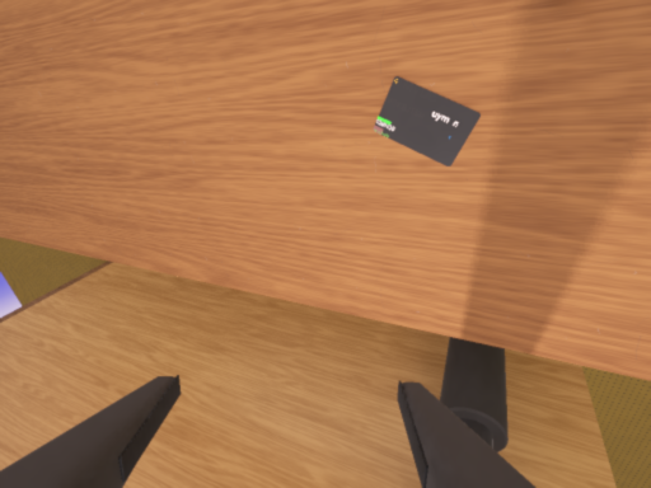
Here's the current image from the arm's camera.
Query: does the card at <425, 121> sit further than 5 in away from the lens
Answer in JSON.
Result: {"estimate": true}
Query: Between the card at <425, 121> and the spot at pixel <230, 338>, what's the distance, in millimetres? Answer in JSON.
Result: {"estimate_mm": 689}
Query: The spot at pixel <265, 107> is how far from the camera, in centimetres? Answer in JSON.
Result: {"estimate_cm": 37.6}
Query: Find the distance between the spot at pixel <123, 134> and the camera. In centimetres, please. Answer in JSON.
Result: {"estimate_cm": 48.9}
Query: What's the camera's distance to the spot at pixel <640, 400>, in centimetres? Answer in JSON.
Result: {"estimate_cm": 131.6}
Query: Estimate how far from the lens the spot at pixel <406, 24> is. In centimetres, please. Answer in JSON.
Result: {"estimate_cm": 28.6}
